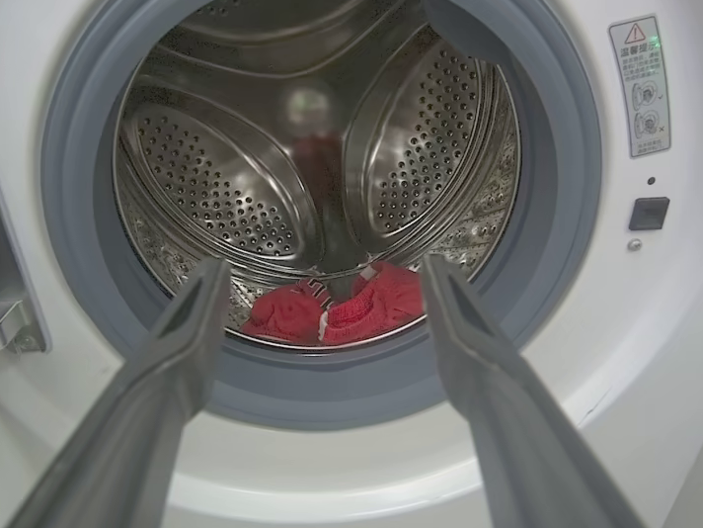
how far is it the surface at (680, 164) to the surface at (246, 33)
About 47.7 cm.

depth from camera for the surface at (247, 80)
About 59.8 cm.

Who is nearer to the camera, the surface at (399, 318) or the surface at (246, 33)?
The surface at (399, 318).

